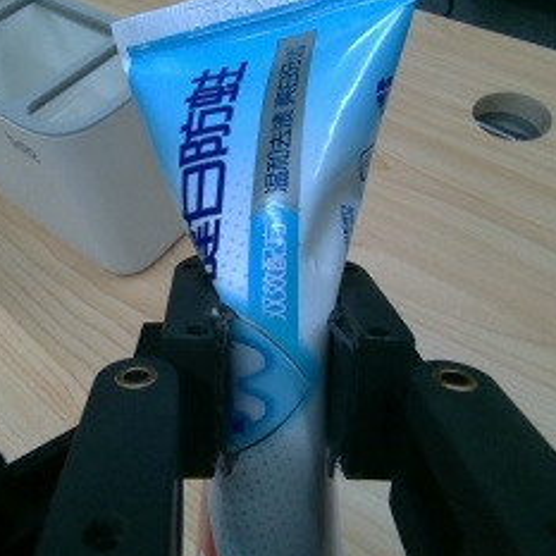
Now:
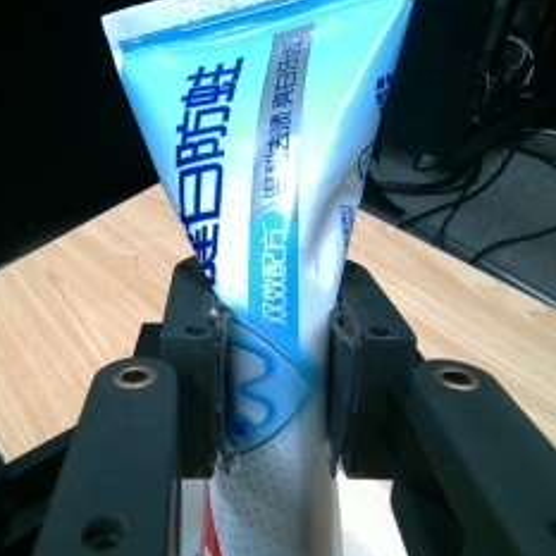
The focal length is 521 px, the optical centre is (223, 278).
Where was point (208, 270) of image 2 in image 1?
moved
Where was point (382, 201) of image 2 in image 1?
hidden
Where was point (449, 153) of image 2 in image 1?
out of view
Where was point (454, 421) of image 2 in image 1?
on the gripper
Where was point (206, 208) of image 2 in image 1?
moved
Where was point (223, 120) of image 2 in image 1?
moved
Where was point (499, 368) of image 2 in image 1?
hidden
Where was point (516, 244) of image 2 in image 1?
hidden
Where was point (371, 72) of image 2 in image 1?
moved
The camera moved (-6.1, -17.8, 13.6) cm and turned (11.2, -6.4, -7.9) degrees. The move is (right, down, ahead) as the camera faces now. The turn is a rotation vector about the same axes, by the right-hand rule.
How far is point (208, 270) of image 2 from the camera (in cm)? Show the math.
Match in image 1: it moved, so can't triangulate
Depth ≈ 8.6 cm
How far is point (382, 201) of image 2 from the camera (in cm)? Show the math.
Match in image 1: hidden, so can't triangulate
Depth ≈ 146.4 cm
